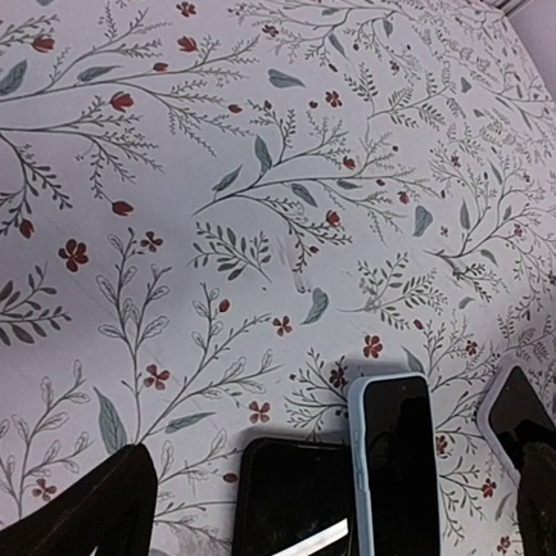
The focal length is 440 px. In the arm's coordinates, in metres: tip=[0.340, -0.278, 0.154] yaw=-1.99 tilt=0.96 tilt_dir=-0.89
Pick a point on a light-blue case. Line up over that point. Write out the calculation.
Light-blue case: pixel (356, 389)
Spot straight below the gripper: (184, 439)
Offset right in the picture ≈ 0.096 m
Offset up in the picture ≈ 0.032 m
Picture right, in the arm's axes = (cos(yaw), sin(yaw)) = (cos(-1.99), sin(-1.99)) = (-0.407, -0.913)
Picture up, in the arm's axes = (-sin(yaw), cos(yaw)) = (0.913, -0.407)
Move = offset right · picture right + offset up · picture up = 0.096 · (-0.407, -0.913) + 0.032 · (0.913, -0.407) = (-0.010, -0.101) m
Goal = tip + move = (0.340, -0.278) + (-0.010, -0.101) = (0.330, -0.379) m
Distance to move = √((-0.010)² + (-0.101)²) = 0.101 m
Lined up to begin with (within 0.02 m)? 0.101 ≥ 0.02, so no
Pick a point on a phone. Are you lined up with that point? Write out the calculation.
Phone: pixel (295, 491)
Spot straight below the gripper: (184, 439)
Offset right in the picture ≈ 0.062 m
Offset up in the picture ≈ -0.028 m
Picture right, in the arm's axes = (cos(yaw), sin(yaw)) = (cos(-1.99), sin(-1.99)) = (-0.407, -0.913)
Picture up, in the arm's axes = (-sin(yaw), cos(yaw)) = (0.913, -0.407)
Move = offset right · picture right + offset up · picture up = 0.062 · (-0.407, -0.913) + (-0.028) · (0.913, -0.407) = (-0.051, -0.045) m
Goal = tip + move = (0.340, -0.278) + (-0.051, -0.045) = (0.289, -0.323) m
Distance to move = √((-0.051)² + (-0.045)²) = 0.068 m
Lined up (within 0.02 m)? 0.068 ≥ 0.02, so no
